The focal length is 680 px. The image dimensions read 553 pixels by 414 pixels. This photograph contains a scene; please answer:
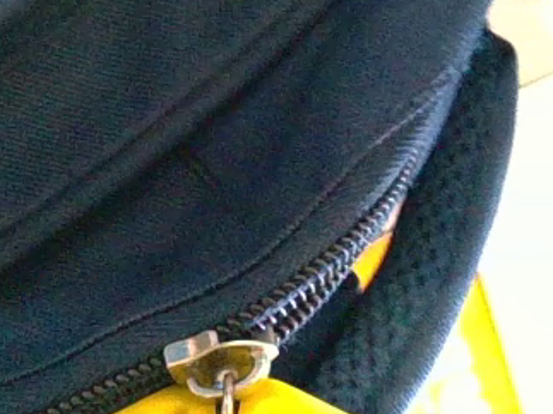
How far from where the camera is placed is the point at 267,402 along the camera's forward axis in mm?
85

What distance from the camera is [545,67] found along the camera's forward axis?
0.271 meters

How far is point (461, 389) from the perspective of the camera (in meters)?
0.251

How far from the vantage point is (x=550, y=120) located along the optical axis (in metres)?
0.272

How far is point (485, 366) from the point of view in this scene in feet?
0.841

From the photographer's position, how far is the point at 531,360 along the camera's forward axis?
0.881ft

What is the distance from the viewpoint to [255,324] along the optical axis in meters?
0.103

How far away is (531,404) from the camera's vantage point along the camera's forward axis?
269 millimetres

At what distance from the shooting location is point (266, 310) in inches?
4.08
